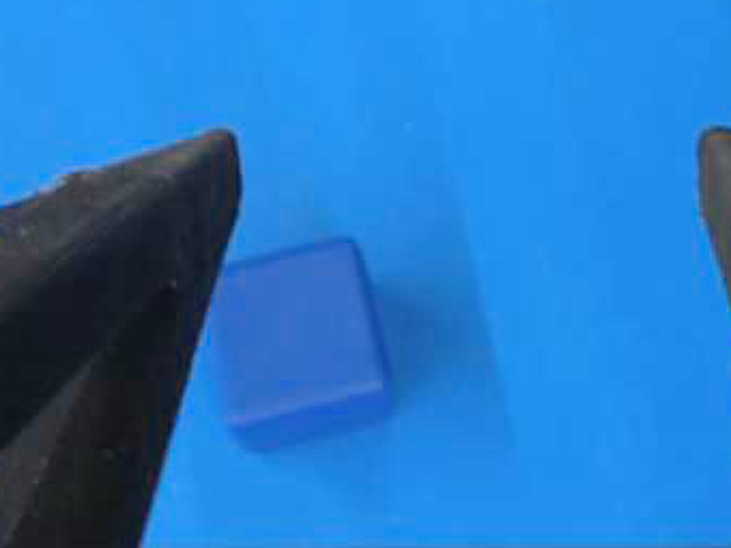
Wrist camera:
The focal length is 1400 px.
Query: Planning a pinch grasp on the block: how wide is it?
Result: 0.039 meters
Query: Tell me how far into the scene the block sits, measured from the camera.
Result: 0.333 meters
